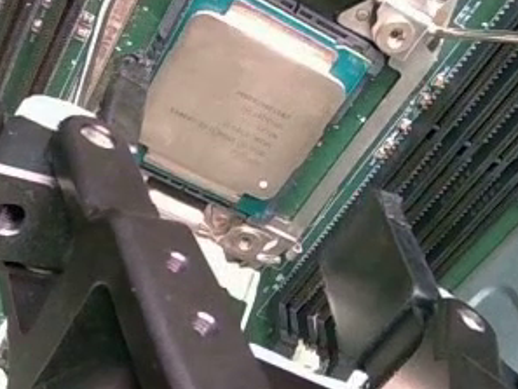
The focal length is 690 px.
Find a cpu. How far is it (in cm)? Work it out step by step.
Pixel: (243, 107)
Edge pixels: (199, 186), (292, 14)
Span in the image = √((292 − 199)² + (186 − 14)²) = 196 px
Actual span ≈ 5.0 cm
Distance from the camera = focal length × actual span ÷ span in the image = 690 × 5.0 ÷ 196 = 17.6 cm
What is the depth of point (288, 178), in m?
0.19
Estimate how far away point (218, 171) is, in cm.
18.0
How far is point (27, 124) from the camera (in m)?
0.11
